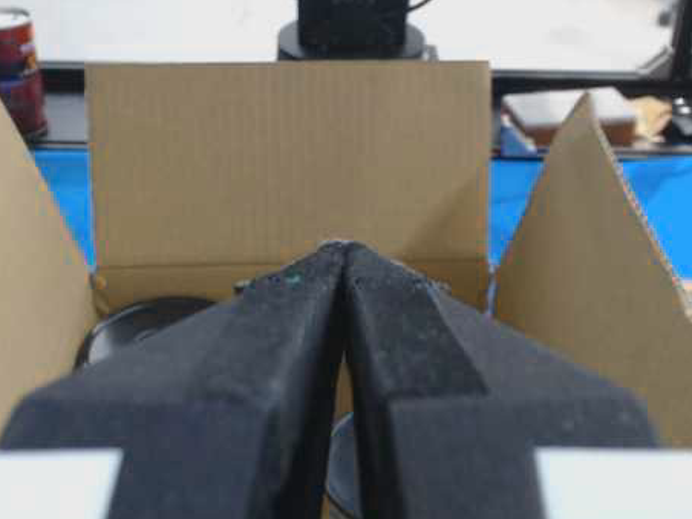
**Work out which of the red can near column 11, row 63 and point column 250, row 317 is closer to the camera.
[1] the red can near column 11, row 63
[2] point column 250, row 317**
[2]

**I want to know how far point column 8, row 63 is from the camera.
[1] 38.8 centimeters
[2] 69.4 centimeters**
[2]

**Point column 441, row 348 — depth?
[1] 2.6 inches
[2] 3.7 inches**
[2]

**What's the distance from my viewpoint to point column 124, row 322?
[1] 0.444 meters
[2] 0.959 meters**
[1]

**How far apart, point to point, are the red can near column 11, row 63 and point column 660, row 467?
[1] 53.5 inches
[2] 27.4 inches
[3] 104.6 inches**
[2]

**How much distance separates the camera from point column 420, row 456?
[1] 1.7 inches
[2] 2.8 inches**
[2]

